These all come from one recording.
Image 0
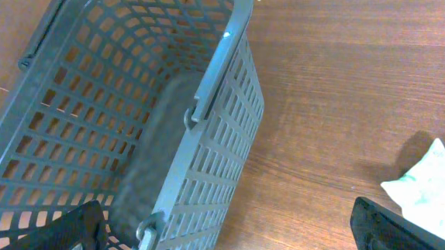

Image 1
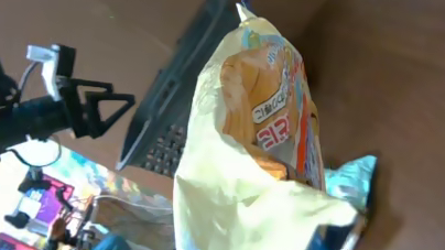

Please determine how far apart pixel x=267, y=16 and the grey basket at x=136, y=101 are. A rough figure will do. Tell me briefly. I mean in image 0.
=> Somewhere around 34 cm.
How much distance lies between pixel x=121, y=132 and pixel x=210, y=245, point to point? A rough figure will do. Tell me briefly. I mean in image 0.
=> I get 27 cm.
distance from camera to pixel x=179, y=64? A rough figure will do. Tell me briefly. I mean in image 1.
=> I'd estimate 92 cm.
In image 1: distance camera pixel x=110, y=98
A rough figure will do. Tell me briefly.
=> It's about 53 cm away.
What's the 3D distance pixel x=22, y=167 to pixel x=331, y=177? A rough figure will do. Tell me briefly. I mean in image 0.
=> Approximately 47 cm.
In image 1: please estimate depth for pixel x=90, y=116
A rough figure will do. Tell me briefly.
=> The camera is 51 cm from pixel x=90, y=116.
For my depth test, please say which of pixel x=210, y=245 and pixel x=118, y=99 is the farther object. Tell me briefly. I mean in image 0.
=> Pixel x=118, y=99 is deeper.
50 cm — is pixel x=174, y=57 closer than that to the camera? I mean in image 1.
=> no
